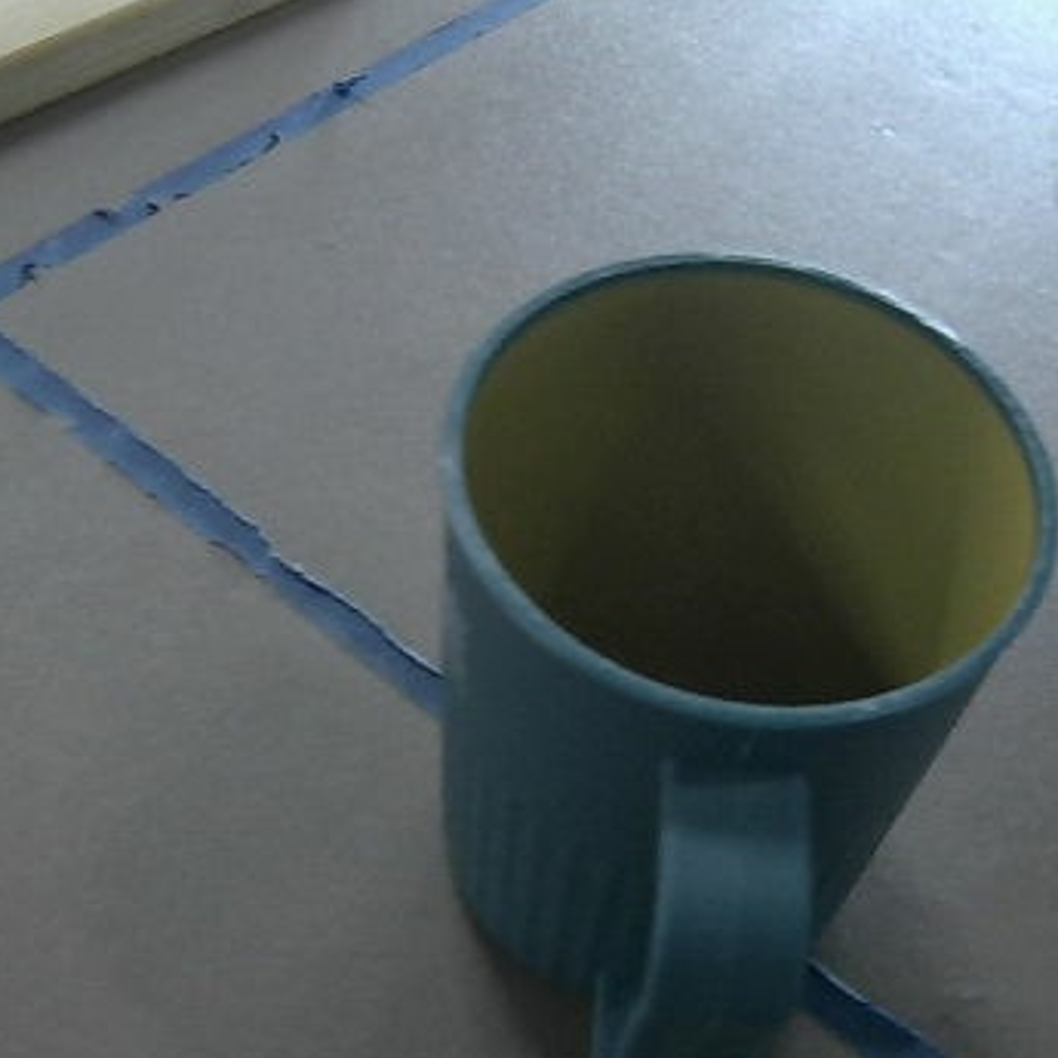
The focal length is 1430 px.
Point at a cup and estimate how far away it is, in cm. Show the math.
Location: (751, 505)
Opposite edges: (486, 929), (868, 290)
Size in pixels = √((868 - 486)² + (929 - 290)²) = 744 px
Physical size ≈ 12.0 cm
Distance = focal length · physical size / size in pixels = 1430 · 12.0 / 744 = 23.1 cm
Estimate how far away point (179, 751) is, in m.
0.261
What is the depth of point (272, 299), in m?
0.335
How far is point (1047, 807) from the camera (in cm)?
27.9
